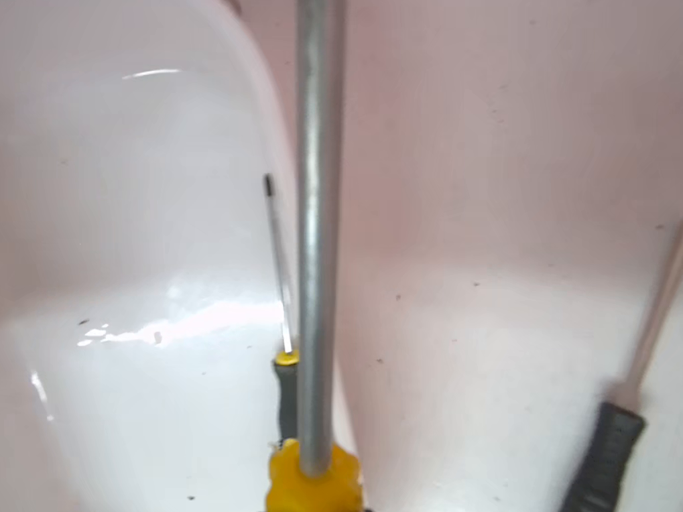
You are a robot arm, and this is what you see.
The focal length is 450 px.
(1) Find the distance between the yellow-handled screwdriver near [311, 505] and the camera. A rough figure will do. Say it as you would aloud.
Solution: Seven centimetres.
(2) How far would I have to move to get from the yellow-handled screwdriver near [311, 505] to point [155, 366] in a straight line? A rough figure will do. Say it as you would aloud.
Solution: Seventeen centimetres.
(3) depth of point [533, 165]
A rough figure will do. Say it as you would aloud.
Solution: Twenty centimetres.
(4) what is distance of point [26, 139] to the camera
A rough figure will do. Say it as you would aloud.
Solution: Nineteen centimetres.
(5) Please tell me the depth of point [446, 200] as seen from the camera. A rough figure will do. Say it as you would aloud.
Solution: Twenty-one centimetres.
(6) How far is point [277, 364] from me, looking through this camera? A rough figure will do. Say it as you would aloud.
Solution: Twenty-one centimetres.
(7) Let me know the depth of point [588, 62]. A rough figure will do. Say it as you would aloud.
Solution: Twenty centimetres.
